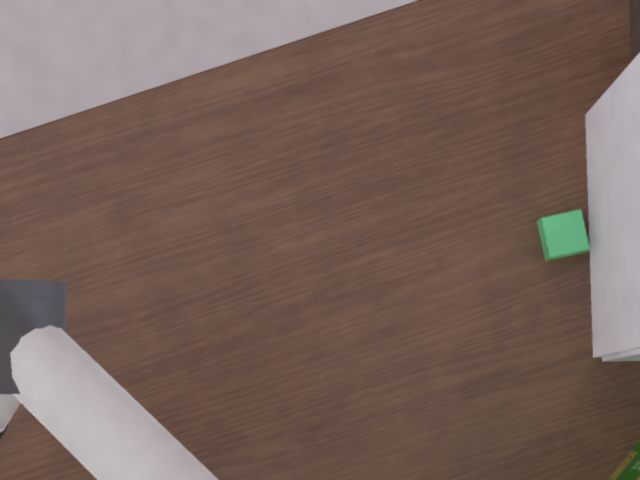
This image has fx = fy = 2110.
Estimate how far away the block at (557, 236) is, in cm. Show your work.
Real size ≈ 3.8 cm
Opposite edges: (541, 240), (585, 230)
Size in the image = √((585 − 541)² + (240 − 230)²) = 45 px
Depth = focal length × real size ÷ size in the image = 2110 × 3.8 ÷ 45 = 178.2 cm
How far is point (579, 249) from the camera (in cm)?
173.9
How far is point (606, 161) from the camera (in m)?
1.66
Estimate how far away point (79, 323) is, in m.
1.77
